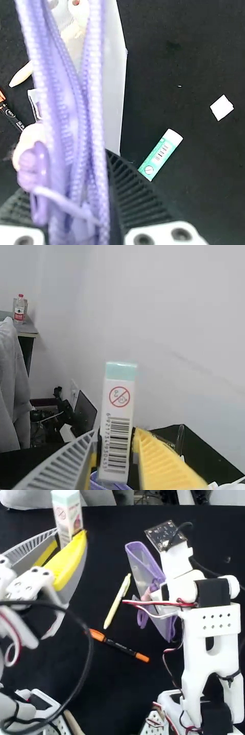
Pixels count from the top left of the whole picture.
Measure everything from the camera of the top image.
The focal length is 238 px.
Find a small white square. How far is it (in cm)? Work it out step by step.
Position in the image: (222, 106)
Edges: (213, 114), (229, 101)
Size in the image = √((229 - 213)² + (114 - 101)²) = 21 px
Real size ≈ 2.4 cm
Distance = focal length · real size / size in the image = 238 · 2.4 / 21 = 27.2 cm
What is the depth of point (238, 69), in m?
0.282
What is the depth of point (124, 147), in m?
0.281
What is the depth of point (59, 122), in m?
0.100
